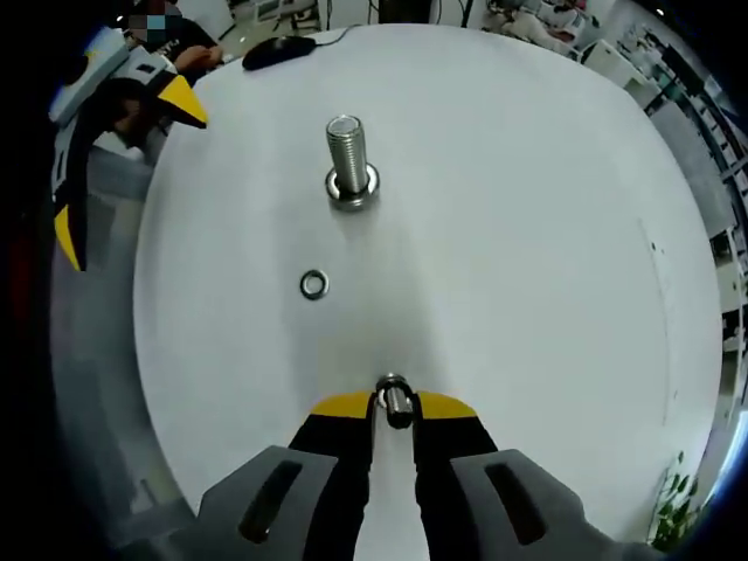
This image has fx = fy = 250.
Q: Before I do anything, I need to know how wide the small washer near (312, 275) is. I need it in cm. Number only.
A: 2
